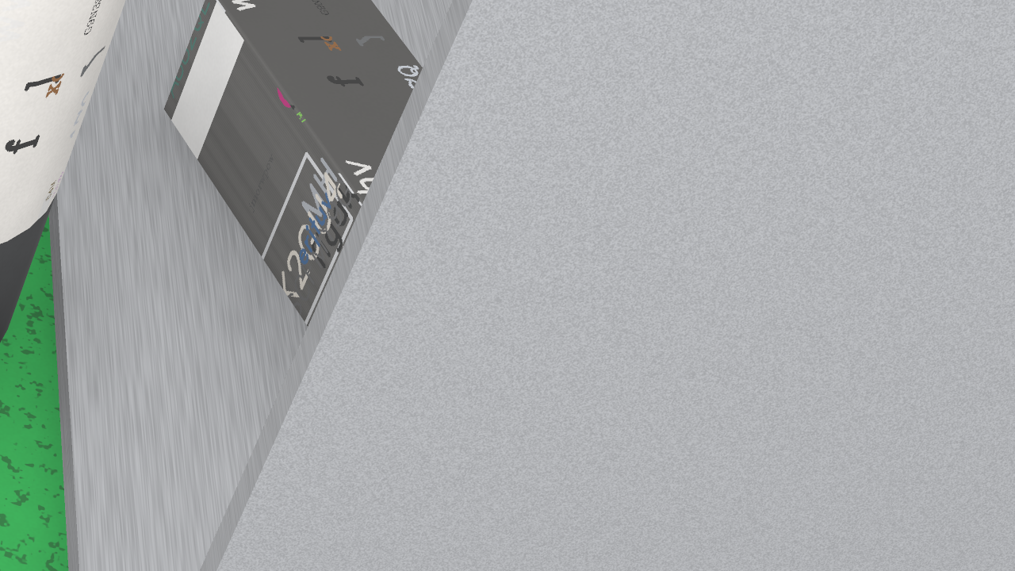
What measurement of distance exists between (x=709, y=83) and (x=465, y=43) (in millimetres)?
38

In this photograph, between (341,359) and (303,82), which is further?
(303,82)

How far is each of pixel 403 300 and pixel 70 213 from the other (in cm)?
22.9

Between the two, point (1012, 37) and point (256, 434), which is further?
point (256, 434)

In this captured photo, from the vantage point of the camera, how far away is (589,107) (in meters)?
0.39

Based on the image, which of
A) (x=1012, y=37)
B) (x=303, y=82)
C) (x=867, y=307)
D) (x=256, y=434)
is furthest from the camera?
(x=303, y=82)

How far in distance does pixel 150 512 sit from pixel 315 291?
0.275ft

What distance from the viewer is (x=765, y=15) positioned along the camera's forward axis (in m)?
0.38

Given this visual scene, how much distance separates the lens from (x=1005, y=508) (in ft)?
1.51

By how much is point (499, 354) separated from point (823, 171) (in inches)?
2.31

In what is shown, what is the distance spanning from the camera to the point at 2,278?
559mm

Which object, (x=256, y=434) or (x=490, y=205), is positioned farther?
(x=256, y=434)

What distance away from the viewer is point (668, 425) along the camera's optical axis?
1.424ft

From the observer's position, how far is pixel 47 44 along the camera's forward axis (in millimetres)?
512

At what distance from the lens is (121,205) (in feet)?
2.06

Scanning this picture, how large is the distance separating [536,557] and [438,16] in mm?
328

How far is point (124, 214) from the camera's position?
62.6 cm

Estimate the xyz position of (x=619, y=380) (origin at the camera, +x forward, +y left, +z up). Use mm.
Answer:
(426, -18, -15)

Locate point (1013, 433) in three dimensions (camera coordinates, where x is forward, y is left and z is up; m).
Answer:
(0.449, -0.086, -0.025)

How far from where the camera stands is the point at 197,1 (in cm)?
71.0

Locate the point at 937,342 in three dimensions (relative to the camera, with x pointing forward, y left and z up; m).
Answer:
(0.432, -0.070, -0.009)

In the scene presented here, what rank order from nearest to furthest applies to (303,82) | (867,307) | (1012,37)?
(1012,37), (867,307), (303,82)
